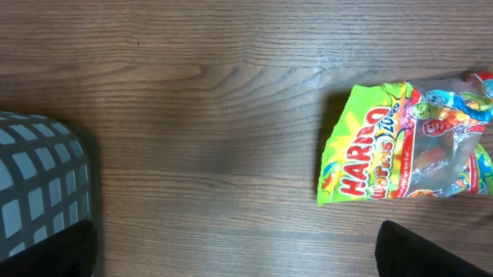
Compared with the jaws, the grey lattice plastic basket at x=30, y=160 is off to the left.
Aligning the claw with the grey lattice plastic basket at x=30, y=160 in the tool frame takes 0.15 metres left and 0.03 metres down.
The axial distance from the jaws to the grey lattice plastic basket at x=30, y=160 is 0.10 metres.
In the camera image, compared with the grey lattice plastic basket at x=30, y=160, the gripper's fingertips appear lower.
